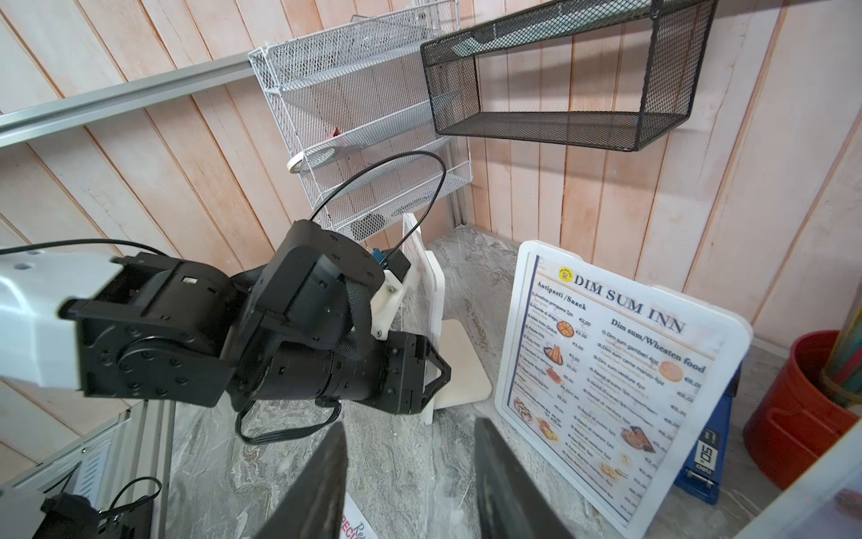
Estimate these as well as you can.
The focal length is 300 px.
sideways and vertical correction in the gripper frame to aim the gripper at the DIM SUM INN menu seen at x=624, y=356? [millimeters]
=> right 168 millimeters, down 81 millimeters
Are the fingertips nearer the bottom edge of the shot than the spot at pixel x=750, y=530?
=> no
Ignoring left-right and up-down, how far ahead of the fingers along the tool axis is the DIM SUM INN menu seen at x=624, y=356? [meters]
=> 0.125 meters
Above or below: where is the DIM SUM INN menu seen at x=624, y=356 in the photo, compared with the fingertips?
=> above
